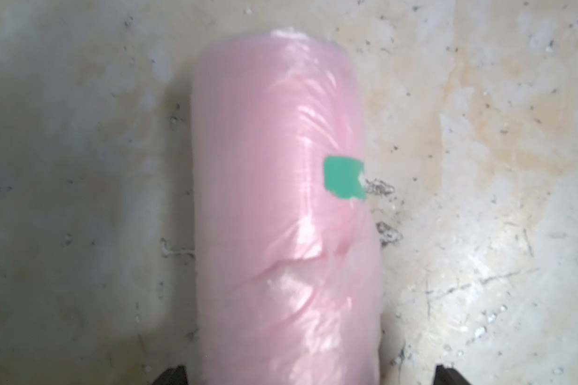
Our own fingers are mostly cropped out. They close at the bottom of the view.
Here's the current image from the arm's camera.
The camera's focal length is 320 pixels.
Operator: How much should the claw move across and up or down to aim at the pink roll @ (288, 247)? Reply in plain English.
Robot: Pointing the fingers straight at the pink roll @ (288, 247) calls for a shift of 0.7 cm to the left and 4.5 cm up.
